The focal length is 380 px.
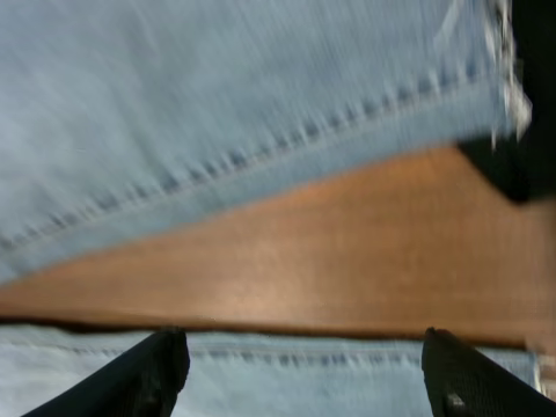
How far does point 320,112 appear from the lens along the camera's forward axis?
19.3 centimetres

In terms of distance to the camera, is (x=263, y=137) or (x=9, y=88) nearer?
(x=263, y=137)

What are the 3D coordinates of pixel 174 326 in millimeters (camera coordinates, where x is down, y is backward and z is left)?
(85, -278, 74)

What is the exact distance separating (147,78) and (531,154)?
8.00 inches

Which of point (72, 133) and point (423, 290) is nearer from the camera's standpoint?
point (423, 290)

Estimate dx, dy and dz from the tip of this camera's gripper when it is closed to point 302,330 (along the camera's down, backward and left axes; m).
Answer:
(0.046, -0.154, -0.010)

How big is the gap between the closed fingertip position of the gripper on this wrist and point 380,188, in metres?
0.124

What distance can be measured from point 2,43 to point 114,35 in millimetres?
75

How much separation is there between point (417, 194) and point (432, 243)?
31 mm

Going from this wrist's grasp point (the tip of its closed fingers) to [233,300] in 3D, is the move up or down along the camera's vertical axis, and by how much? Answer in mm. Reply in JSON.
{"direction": "down", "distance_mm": 27}

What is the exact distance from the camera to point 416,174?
191mm

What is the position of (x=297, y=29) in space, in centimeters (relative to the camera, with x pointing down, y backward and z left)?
(-8.7, -18.2, -1.0)

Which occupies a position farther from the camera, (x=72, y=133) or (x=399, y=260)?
(x=72, y=133)

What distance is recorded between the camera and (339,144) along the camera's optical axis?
0.644 feet

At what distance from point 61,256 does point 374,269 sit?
0.222m

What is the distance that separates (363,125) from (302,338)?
0.480 feet

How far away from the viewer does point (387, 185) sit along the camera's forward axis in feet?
0.648

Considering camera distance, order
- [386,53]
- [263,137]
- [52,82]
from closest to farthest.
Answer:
1. [386,53]
2. [263,137]
3. [52,82]

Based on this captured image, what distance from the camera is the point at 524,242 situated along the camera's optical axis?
0.617ft

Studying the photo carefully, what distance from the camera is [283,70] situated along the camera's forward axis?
0.190 meters

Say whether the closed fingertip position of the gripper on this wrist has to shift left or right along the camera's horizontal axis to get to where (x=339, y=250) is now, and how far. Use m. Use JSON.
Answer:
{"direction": "right", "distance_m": 0.030}

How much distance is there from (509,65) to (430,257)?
104 mm

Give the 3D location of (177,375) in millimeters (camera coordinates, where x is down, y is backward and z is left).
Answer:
(42, -96, 25)

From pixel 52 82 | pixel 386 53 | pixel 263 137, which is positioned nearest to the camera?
pixel 386 53

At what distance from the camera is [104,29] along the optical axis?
8.22 inches

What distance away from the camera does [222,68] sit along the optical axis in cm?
19.9

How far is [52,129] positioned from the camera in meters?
0.243
